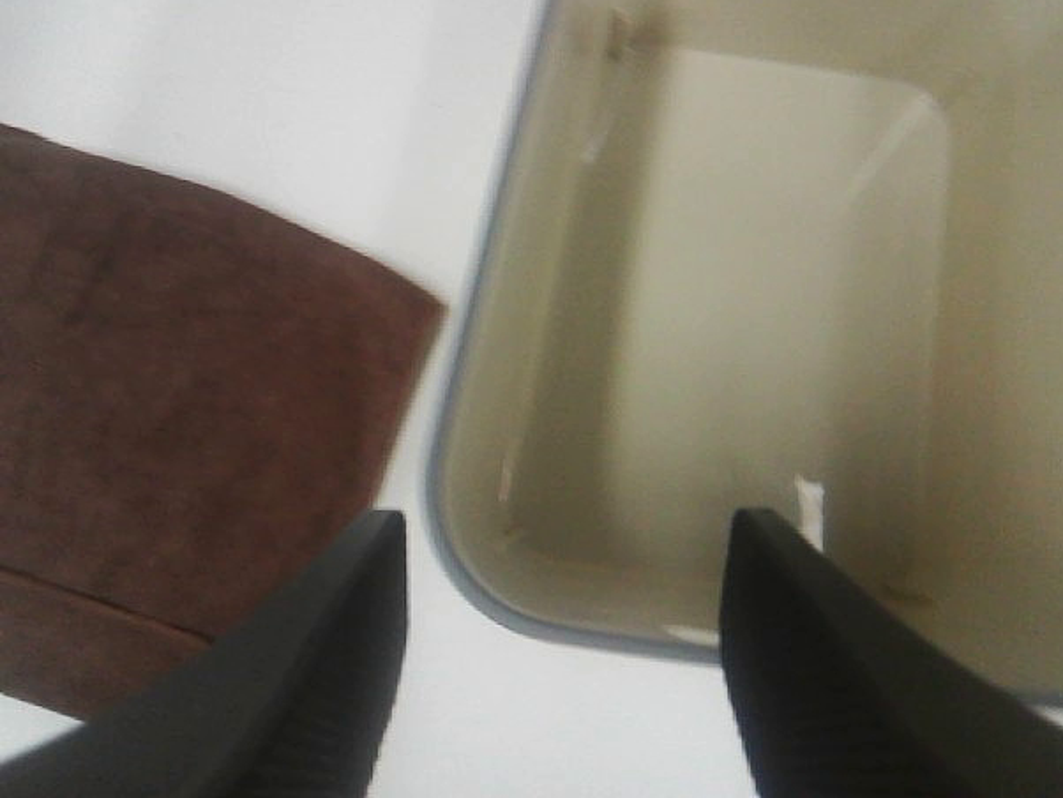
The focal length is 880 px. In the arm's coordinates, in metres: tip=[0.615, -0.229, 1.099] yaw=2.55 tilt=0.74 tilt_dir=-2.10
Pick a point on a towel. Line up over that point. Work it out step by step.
Towel: at (161, 394)
Going straight down, the gripper lands at: (587, 647)
Offset right in the picture: about -0.197 m
Offset up in the picture: about 0.114 m
Picture right, in the arm's axes = (cos(yaw), sin(yaw)) = (cos(2.55), sin(2.55)) = (-0.830, 0.558)
Picture up, in the arm's axes = (-sin(yaw), cos(yaw)) = (-0.558, -0.830)
Move = offset right * picture right + offset up * picture up = -0.197 * (-0.830, 0.558) + 0.114 * (-0.558, -0.830) = (0.100, -0.205) m
New position = tip + move = (0.615, -0.229) + (0.100, -0.205) = (0.715, -0.434) m
Length of the move = sqrt(0.100^2 + (-0.205)^2) = 0.228 m
Lined up before moving (within 0.02 m)? 0.228 >= 0.02, so no
